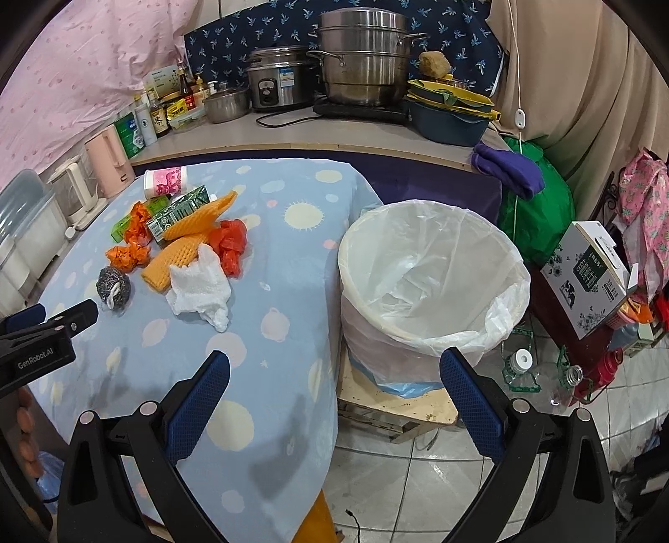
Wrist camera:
Depth to the white-lined bin located at 431,280, please.
[A] 0.22 metres [B] 0.97 metres [C] 0.47 metres [D] 2.04 metres
Answer: C
Guess how far the spot at pixel 340,202 is from the lens.
[A] 0.43 metres [B] 0.20 metres
Answer: A
Give me the direct distance from the white-lined bin located at 431,280 to the rice cooker located at 278,84.
[A] 1.13 metres [B] 0.79 metres [C] 1.61 metres [D] 2.30 metres
Answer: B
Which of the spot at pixel 516,303 and the rice cooker located at 278,84 is at the front, depth-wise?
[A] the rice cooker located at 278,84 [B] the spot at pixel 516,303
Answer: B
is the spot at pixel 218,285 more distant from the lens than the spot at pixel 452,336
[A] Yes [B] No
Answer: A
Between the spot at pixel 516,161 and the spot at pixel 501,347, which is nearer the lens?
[A] the spot at pixel 501,347 [B] the spot at pixel 516,161
Answer: B
Along the viewing direction, how far away is the spot at pixel 470,409?
[A] 0.04 metres [B] 0.07 metres
Answer: B
